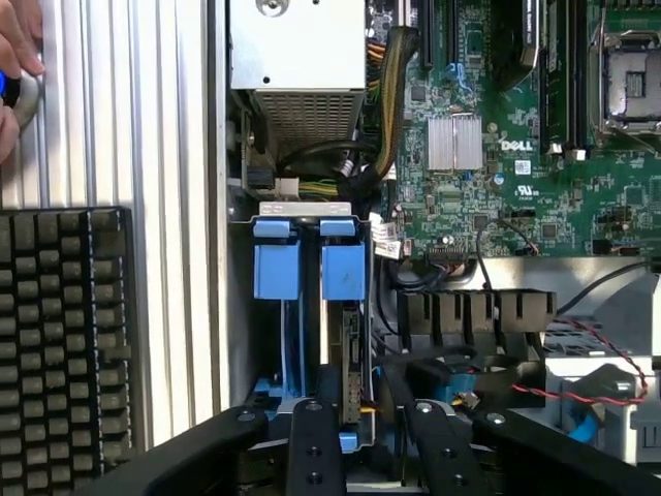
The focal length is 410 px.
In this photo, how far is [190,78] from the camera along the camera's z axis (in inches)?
13.97

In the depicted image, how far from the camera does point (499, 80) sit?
0.306 metres

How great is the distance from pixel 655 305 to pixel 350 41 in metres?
0.252

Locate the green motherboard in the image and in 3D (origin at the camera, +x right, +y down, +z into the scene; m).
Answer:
(517, 134), at (0.157, -0.099, 0.338)

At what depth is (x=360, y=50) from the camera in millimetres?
188

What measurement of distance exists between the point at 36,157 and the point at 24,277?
0.108 m

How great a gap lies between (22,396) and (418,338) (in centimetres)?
31.7

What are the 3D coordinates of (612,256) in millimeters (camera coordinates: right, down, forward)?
(245, 4, 348)

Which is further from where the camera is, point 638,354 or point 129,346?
point 129,346

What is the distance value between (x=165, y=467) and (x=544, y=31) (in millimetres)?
317

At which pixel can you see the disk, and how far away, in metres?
(346, 310), 0.205 metres

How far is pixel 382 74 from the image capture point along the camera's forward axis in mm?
253

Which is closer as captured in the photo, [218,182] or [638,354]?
[218,182]

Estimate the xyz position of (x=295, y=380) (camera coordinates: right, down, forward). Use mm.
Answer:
(-20, 74, 234)

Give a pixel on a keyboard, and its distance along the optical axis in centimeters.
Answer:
(61, 352), 31.9 centimeters

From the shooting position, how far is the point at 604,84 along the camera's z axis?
336mm

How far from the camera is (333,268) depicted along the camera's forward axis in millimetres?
198

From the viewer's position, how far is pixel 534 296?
265 mm

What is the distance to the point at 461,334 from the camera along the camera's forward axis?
26.5cm

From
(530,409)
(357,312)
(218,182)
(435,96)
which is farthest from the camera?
(435,96)
